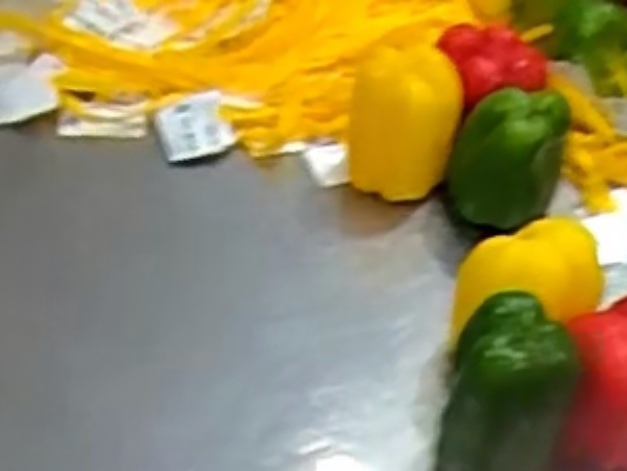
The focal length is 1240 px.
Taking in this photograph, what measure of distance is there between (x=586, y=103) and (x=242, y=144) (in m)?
0.26

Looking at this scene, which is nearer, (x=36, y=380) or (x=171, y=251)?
(x=36, y=380)

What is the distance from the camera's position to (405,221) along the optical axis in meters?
0.88

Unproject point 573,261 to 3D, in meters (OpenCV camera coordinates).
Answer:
(0.159, 0.016, 0.746)

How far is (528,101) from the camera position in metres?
0.82

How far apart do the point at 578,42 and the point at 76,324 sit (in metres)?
0.44

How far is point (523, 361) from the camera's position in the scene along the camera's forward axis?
24.96 inches

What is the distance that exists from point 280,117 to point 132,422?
0.29m

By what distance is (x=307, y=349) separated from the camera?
0.78 metres

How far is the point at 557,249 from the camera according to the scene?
0.74 m

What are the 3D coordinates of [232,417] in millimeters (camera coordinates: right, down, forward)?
(-48, 108, 738)

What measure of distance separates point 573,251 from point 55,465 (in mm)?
330

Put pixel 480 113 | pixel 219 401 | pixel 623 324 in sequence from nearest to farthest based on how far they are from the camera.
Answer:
pixel 623 324
pixel 219 401
pixel 480 113

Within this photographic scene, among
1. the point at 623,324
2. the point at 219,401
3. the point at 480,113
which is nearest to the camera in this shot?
the point at 623,324

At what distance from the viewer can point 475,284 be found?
0.76 meters

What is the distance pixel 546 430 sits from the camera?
0.65 metres

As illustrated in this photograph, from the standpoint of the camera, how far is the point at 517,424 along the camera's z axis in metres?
0.65

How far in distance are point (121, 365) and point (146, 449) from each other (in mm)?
77

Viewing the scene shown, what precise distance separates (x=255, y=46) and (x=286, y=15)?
0.05 m

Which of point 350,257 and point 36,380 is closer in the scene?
point 36,380

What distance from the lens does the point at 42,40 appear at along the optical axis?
962mm

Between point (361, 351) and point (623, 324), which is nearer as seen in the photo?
point (623, 324)

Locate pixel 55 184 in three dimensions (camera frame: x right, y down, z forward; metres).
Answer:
(-0.187, -0.037, 0.911)
